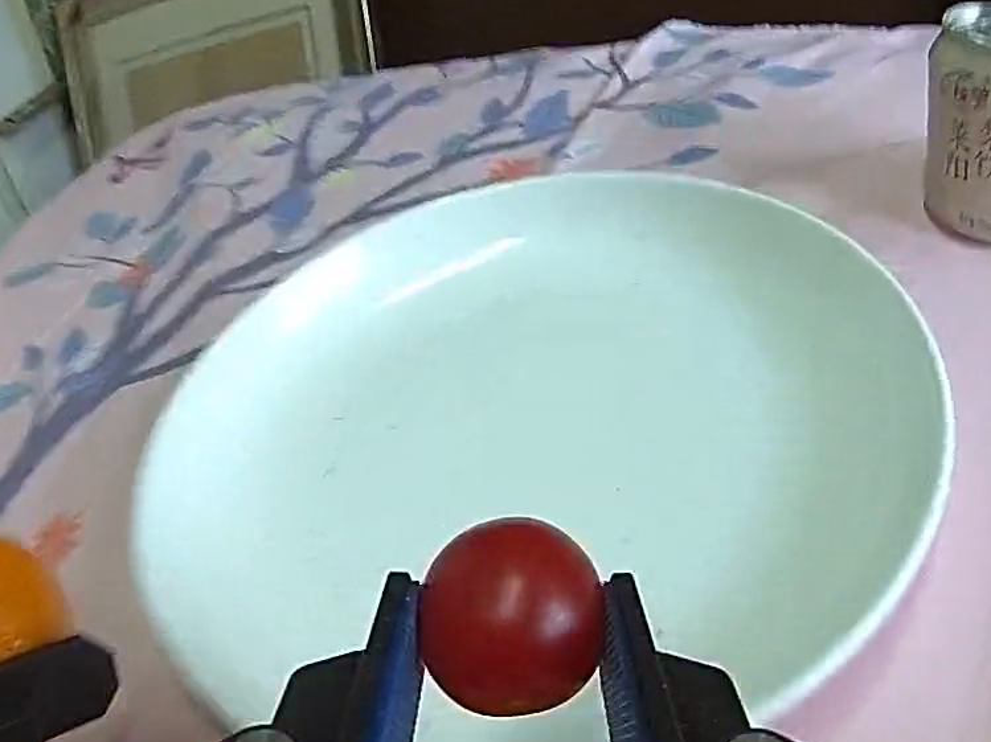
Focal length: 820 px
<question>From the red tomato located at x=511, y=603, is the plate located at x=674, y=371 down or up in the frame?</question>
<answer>up</answer>
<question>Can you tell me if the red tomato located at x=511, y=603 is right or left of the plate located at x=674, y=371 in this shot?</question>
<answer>left</answer>
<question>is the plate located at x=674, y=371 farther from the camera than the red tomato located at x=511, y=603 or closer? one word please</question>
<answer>farther</answer>
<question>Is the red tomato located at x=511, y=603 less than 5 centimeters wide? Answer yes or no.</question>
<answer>yes</answer>
